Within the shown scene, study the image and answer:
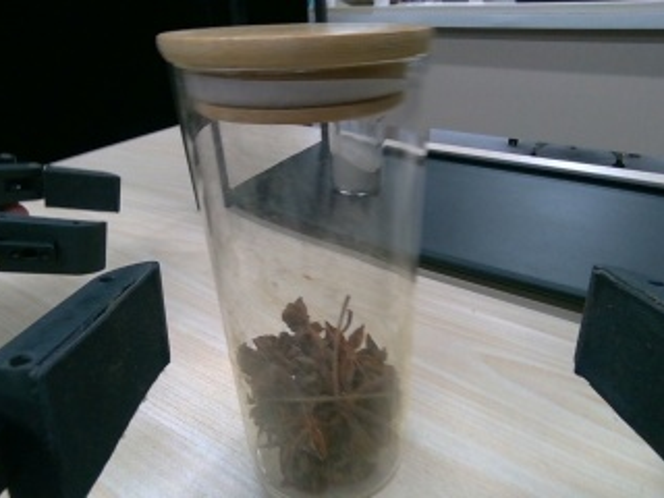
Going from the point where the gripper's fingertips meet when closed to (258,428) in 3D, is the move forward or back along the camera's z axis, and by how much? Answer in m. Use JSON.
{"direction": "forward", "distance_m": 0.039}

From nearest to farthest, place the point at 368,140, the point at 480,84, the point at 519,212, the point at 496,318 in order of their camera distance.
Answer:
the point at 368,140 → the point at 496,318 → the point at 519,212 → the point at 480,84

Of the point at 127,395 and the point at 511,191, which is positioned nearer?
the point at 127,395

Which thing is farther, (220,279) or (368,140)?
(220,279)

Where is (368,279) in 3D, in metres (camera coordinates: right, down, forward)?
(0.010, 0.008, 0.122)

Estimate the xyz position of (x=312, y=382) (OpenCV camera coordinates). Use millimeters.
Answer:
(-6, 40, 134)

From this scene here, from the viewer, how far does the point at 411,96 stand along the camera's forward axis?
0.358 ft

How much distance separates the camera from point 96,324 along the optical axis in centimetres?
6.8

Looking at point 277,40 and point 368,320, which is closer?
point 277,40

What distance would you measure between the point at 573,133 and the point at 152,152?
141.5 cm

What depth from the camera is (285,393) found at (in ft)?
0.445

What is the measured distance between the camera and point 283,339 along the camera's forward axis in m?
0.126

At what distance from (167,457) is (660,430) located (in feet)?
0.567

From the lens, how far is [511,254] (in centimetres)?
30.0

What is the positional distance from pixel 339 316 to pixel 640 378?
0.228 ft

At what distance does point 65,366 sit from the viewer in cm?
6.0

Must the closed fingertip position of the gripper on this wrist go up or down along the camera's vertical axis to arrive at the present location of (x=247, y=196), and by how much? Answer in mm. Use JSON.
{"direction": "up", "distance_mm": 22}

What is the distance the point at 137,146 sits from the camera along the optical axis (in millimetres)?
574

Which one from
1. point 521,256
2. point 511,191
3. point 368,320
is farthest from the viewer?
point 511,191

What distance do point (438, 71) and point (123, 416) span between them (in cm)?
175.6

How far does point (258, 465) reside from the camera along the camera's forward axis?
0.166m

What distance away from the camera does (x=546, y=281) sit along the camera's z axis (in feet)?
0.855

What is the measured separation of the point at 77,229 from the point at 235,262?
0.101 metres

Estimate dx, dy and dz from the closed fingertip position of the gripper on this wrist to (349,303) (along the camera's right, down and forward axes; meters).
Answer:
(-0.003, 0.006, 0.011)

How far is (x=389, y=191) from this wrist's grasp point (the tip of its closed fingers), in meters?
0.024

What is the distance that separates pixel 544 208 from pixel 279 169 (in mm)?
311

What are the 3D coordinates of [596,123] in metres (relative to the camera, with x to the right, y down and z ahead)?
(0.846, -0.402, 1.442)
